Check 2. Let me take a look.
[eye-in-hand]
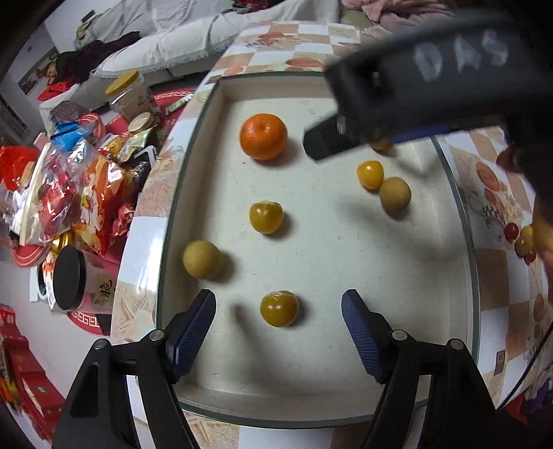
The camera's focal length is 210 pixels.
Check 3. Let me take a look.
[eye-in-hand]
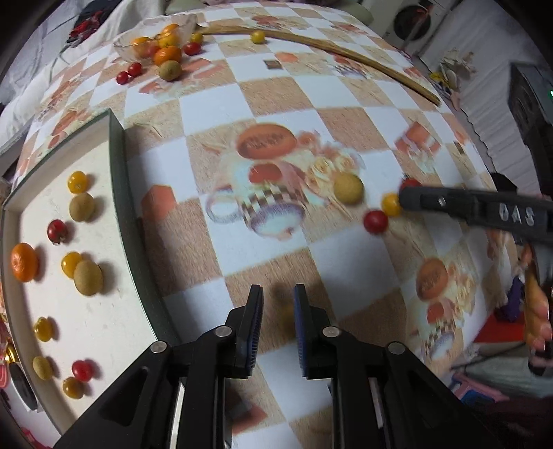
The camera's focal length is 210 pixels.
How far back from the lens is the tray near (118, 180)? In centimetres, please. 12.2 cm
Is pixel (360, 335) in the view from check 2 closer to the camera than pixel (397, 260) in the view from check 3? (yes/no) yes
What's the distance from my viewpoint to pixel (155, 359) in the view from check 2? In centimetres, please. 5.7 cm
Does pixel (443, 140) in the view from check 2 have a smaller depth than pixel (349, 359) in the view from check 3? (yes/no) no
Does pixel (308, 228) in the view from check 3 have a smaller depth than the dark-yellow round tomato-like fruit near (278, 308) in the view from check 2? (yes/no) no
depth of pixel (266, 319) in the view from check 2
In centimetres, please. 11.7 cm
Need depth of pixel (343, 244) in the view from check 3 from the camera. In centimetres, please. 16.2 cm
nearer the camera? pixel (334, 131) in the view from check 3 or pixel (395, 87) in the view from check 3 pixel (334, 131) in the view from check 3
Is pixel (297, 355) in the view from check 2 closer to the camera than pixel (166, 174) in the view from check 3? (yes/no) yes
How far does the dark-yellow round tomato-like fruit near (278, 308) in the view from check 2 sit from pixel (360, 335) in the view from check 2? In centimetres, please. 4.8 cm
